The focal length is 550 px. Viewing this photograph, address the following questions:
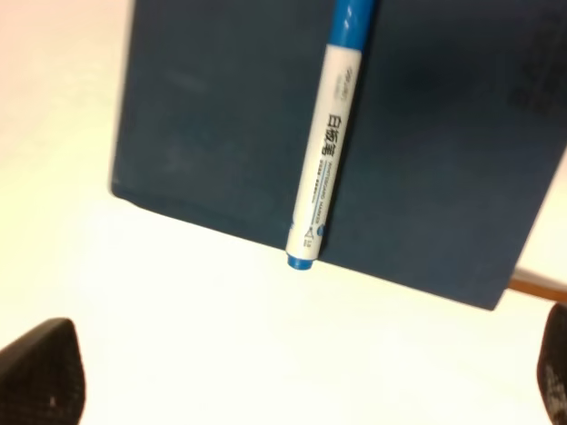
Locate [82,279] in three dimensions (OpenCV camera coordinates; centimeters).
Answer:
(-11.9, 4.0, 33.0)

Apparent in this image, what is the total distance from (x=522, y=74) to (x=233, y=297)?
188 millimetres

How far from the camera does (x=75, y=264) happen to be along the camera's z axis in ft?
1.074

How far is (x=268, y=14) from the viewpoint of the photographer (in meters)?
0.254

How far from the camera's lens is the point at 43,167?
1.017ft

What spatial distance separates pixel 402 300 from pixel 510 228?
6.9 cm

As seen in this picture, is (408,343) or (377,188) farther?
(408,343)

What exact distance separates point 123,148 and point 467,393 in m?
0.233

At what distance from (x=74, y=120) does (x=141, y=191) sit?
0.053 meters

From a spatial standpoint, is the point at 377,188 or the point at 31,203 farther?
the point at 31,203

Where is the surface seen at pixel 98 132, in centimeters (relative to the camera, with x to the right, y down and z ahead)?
(-9.9, -4.3, 29.8)

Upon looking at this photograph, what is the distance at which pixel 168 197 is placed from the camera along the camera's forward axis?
29.0cm

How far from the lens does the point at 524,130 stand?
0.830 ft

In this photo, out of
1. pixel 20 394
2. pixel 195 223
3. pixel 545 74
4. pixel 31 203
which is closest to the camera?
pixel 20 394

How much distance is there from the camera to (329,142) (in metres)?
0.251

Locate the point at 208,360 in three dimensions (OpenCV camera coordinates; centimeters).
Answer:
(-4.5, 9.0, 33.3)

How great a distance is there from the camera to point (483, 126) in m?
0.255

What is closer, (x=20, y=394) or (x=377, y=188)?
(x=20, y=394)

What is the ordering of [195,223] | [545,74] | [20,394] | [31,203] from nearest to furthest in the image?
[20,394] < [545,74] < [195,223] < [31,203]

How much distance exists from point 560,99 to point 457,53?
50 millimetres

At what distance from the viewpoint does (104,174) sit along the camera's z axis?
0.308 m

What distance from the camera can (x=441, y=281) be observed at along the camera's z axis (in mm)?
285

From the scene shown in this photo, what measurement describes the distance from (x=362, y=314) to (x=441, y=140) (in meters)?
0.108
